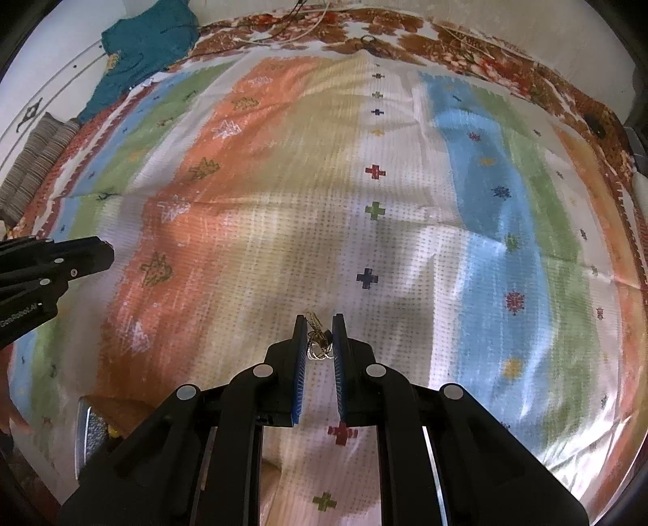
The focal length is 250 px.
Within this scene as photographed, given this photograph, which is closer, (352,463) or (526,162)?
(352,463)

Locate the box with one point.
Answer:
[95, 429]

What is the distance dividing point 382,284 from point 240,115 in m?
0.28

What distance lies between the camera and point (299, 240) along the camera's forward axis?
0.20 meters

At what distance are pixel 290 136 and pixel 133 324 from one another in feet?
0.83

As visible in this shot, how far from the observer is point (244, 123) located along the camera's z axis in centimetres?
27.2

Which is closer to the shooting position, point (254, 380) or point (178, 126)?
point (254, 380)

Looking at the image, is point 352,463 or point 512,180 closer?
point 352,463

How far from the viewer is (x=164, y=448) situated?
0.132ft

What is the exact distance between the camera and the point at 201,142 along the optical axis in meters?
0.26

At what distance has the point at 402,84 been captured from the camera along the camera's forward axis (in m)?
0.31

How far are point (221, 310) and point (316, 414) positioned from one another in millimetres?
105

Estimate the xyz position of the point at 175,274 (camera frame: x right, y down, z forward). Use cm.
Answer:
(-13.1, 0.8, 19.4)

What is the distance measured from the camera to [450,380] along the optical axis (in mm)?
151

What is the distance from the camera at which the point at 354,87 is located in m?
0.30

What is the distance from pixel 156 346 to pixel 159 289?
0.05 m

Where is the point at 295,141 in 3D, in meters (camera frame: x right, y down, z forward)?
(-0.030, -0.135, 0.249)

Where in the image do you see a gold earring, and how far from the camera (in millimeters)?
(319, 338), 123 millimeters

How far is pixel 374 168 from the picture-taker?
228mm
